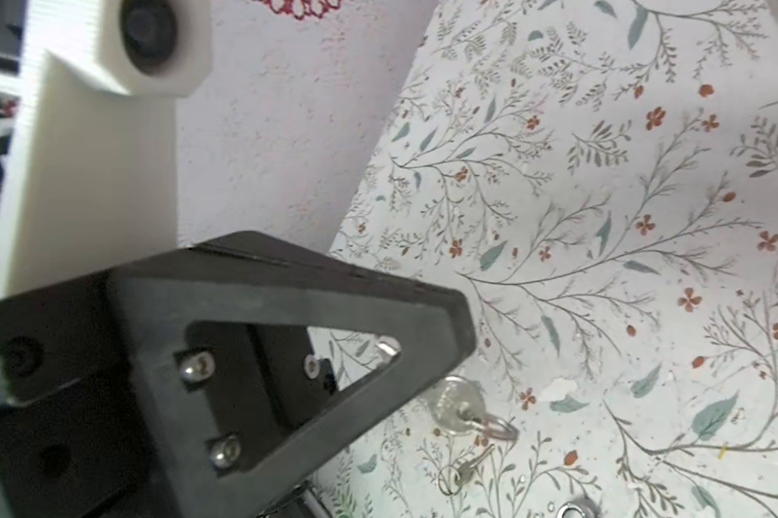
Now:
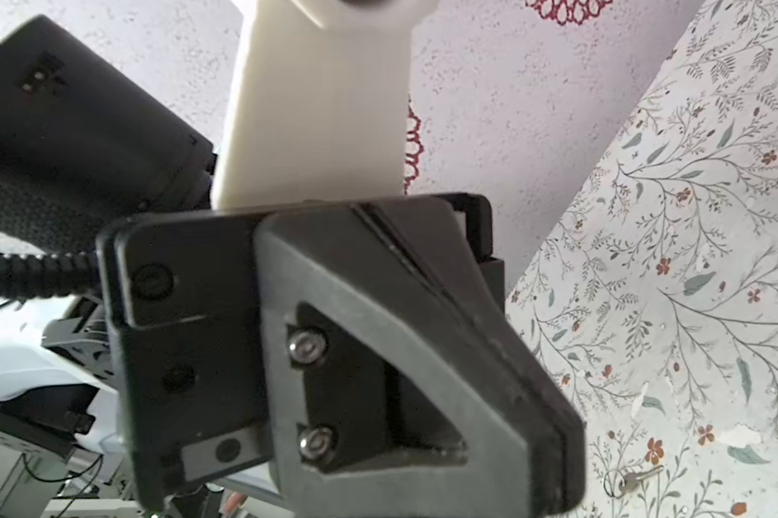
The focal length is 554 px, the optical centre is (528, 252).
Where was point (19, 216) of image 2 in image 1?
moved
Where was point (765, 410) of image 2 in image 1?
[575, 357]
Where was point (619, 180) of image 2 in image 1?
[395, 173]
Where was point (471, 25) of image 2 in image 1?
hidden
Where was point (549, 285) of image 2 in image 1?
hidden
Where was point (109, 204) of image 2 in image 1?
moved
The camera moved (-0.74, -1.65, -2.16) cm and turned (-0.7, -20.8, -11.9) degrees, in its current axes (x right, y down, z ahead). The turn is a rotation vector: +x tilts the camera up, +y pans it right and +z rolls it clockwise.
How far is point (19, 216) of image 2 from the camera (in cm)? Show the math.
Match in image 1: it moved, so can't triangulate
Depth by eye ≈ 15.8 cm
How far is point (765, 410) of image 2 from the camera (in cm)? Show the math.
Match in image 1: (575, 357)
Lens distortion: small, but non-square pixels can throw off triangulation
Depth by eye ≈ 36.5 cm
